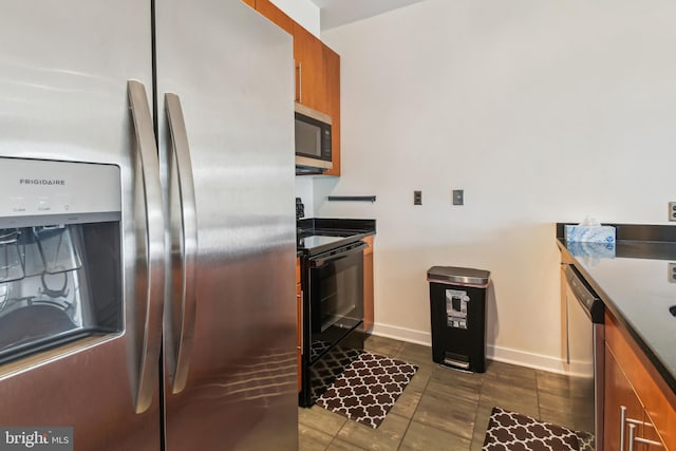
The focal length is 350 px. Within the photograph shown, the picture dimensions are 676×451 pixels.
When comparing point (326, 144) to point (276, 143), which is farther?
point (326, 144)

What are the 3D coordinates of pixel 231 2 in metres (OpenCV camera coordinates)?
(-0.29, -0.60, 0.94)

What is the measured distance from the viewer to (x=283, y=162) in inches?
46.3

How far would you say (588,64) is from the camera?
82.8 inches

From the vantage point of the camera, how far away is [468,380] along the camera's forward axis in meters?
2.17

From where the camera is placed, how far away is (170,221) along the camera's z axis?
2.50ft

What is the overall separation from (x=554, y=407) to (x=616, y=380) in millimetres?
1126

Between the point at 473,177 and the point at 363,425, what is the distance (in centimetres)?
173

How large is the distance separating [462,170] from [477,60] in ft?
2.47

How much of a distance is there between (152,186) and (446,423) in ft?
5.85

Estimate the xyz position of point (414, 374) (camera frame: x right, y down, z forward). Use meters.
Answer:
(0.49, 0.96, 2.23)

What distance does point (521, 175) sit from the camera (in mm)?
2309

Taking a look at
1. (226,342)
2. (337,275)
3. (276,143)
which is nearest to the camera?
(226,342)

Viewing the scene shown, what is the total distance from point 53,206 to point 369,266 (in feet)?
7.66

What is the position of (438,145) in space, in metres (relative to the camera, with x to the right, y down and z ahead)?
(0.74, -0.59, 2.54)

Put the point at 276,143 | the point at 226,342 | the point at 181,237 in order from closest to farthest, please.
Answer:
the point at 181,237, the point at 226,342, the point at 276,143

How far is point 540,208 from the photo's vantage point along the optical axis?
7.45 ft

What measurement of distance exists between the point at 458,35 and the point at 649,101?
121 centimetres

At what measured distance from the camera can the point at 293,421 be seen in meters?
1.26

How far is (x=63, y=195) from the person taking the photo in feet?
1.96

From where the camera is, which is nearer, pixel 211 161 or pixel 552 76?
pixel 211 161

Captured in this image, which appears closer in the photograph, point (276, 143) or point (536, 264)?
point (276, 143)

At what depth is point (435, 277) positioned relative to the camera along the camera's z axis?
2.34 metres
